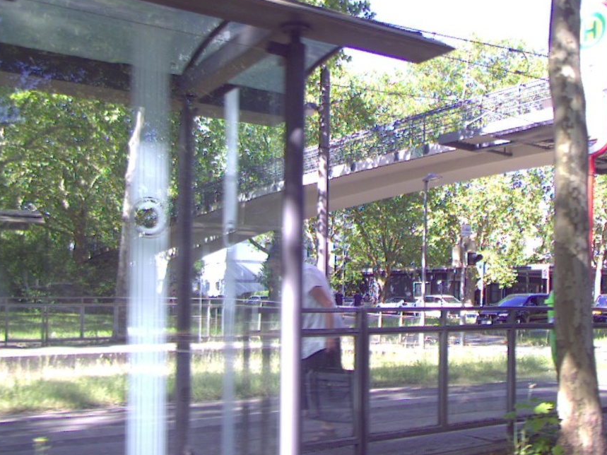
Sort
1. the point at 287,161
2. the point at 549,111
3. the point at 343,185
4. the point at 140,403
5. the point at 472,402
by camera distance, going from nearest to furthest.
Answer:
the point at 287,161, the point at 549,111, the point at 472,402, the point at 140,403, the point at 343,185

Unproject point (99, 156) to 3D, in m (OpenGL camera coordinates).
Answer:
(-7.26, 2.39, -24.97)

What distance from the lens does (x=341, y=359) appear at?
494 centimetres

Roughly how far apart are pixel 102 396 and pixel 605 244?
69.2m

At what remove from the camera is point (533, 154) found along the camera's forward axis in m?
19.9

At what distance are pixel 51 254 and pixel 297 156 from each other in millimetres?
35838

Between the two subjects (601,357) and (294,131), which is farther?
(601,357)

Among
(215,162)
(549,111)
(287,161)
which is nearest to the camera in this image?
(287,161)

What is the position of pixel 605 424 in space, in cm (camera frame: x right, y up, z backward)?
(247, -155, -559)

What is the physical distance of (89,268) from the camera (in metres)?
37.6

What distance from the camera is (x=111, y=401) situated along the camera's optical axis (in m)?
8.37

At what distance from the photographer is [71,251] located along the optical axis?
124 feet

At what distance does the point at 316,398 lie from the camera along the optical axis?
485cm

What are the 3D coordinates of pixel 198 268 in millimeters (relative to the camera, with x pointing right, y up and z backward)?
(-7494, -2876, -49723)

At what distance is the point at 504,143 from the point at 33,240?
1362 inches

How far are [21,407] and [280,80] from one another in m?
6.10

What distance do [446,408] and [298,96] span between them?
313cm

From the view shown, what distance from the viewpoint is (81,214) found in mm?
37184

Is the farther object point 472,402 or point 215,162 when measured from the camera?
point 472,402

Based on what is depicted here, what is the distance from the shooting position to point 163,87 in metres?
3.17

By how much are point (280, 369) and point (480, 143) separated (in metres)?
16.7

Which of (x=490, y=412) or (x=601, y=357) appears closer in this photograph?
(x=490, y=412)

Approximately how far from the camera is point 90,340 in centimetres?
1416
